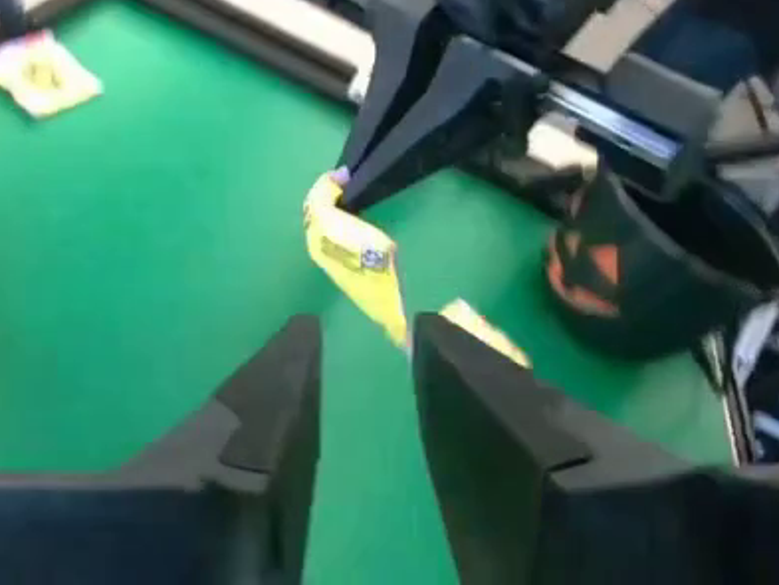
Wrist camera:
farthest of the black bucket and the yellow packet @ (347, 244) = the black bucket
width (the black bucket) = 201mm
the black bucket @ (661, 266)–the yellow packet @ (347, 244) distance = 331mm
